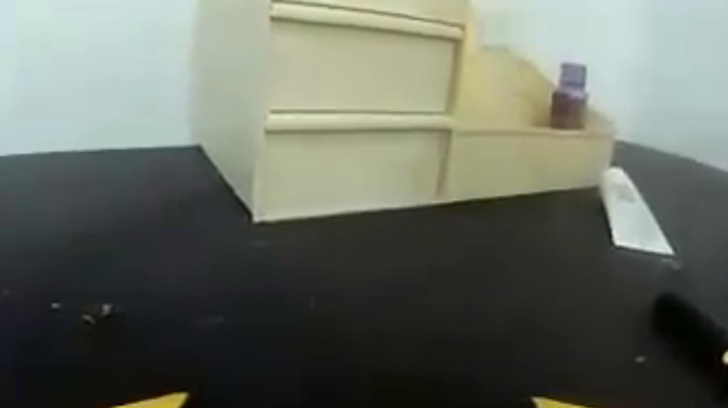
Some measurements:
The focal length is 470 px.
required jaw opening for the drawer near (333, 59): 5.6cm.
camera-to-drawer near (333, 59) distance: 25.5cm.
